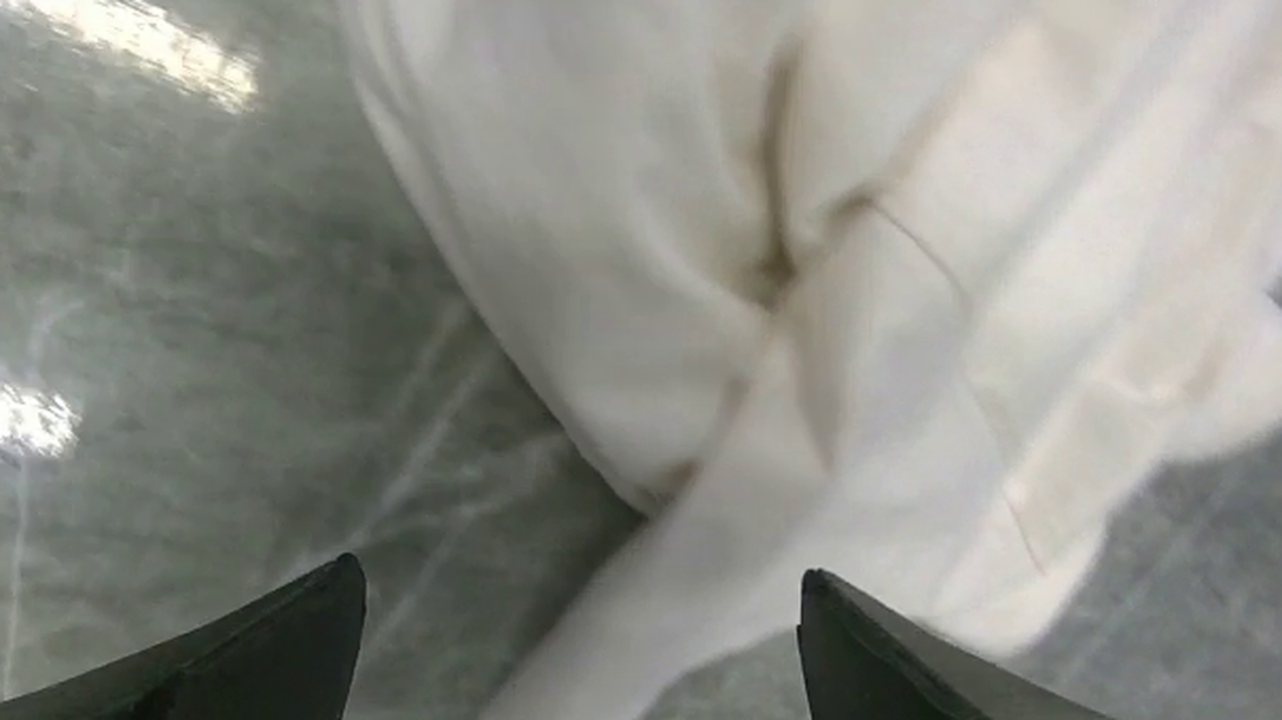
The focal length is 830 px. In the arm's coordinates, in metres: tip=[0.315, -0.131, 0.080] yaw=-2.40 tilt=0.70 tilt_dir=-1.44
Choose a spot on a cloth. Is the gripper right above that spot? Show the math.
Cloth: pixel (876, 267)
Going straight down, the gripper lands at: (466, 471)
Error right in the image ≈ 0.071 m
Error up in the image ≈ 0.053 m
Image right, in the arm's axes = (cos(yaw), sin(yaw)) = (cos(-2.40), sin(-2.40)) = (-0.737, -0.675)
Image up, in the arm's axes = (-sin(yaw), cos(yaw)) = (0.675, -0.737)
Move = error right × image right + error up × image up = 0.071 × (-0.737, -0.675) + 0.053 × (0.675, -0.737) = (-0.017, -0.087) m
Goal = tip + move = (0.315, -0.131) + (-0.017, -0.087) = (0.298, -0.218) m
Distance to move = √((-0.017)² + (-0.087)²) = 0.089 m
Lined up (within 0.02 m)? 0.089 ≥ 0.02, so no
